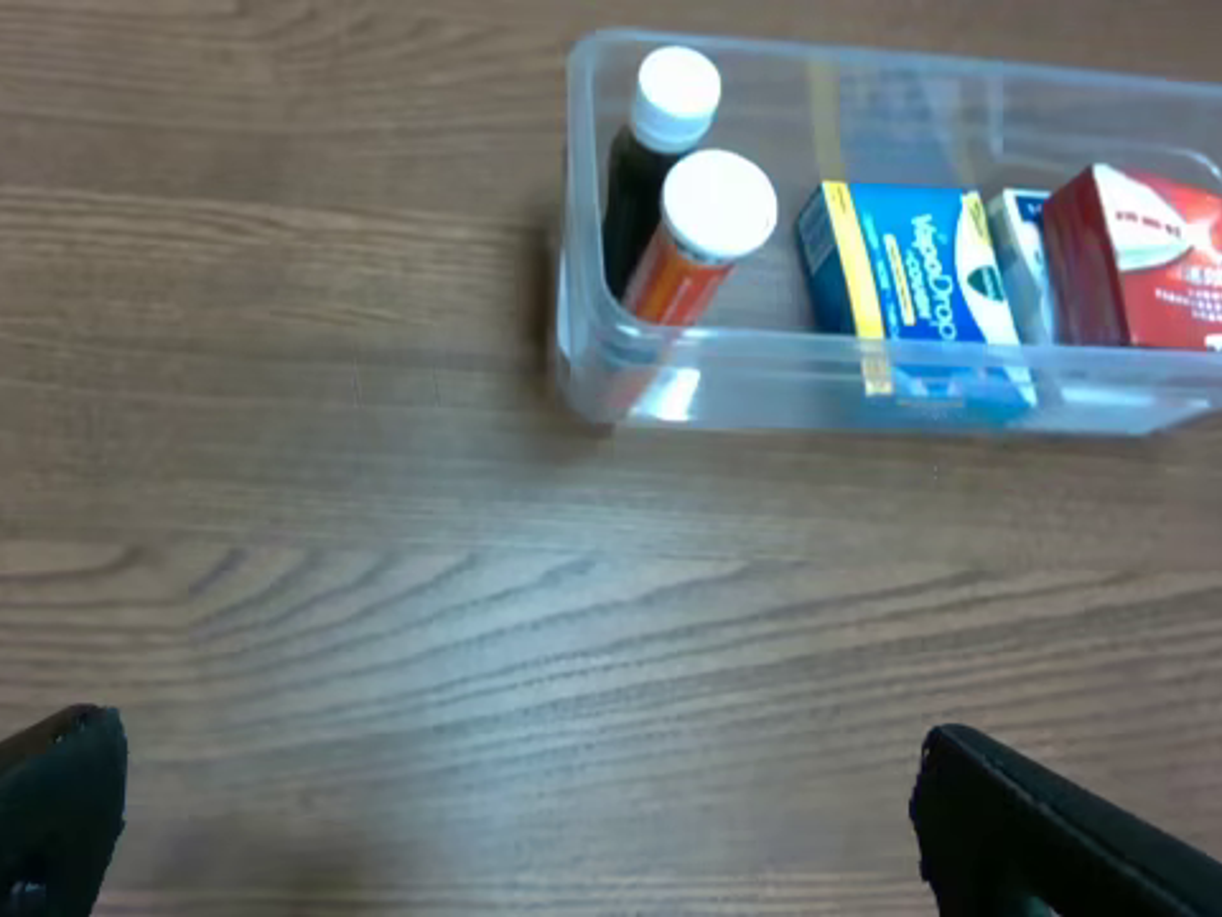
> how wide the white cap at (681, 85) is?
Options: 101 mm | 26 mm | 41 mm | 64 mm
26 mm
